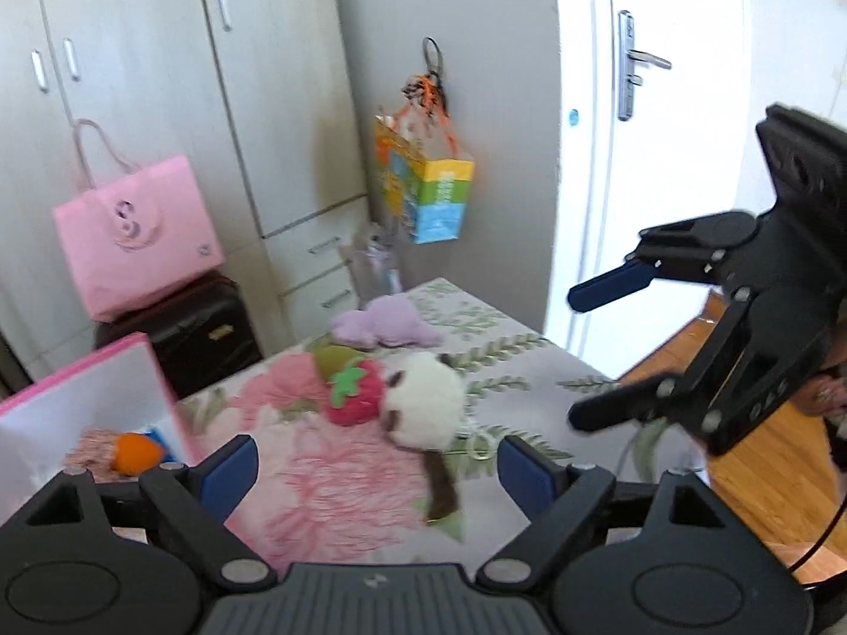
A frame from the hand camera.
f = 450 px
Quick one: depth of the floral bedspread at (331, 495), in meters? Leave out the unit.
0.362
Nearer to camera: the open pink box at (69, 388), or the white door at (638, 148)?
open pink box
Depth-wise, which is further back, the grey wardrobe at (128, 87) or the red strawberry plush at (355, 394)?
grey wardrobe
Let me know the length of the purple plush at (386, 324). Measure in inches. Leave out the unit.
4.1
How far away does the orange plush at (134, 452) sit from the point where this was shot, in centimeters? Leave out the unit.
34.5
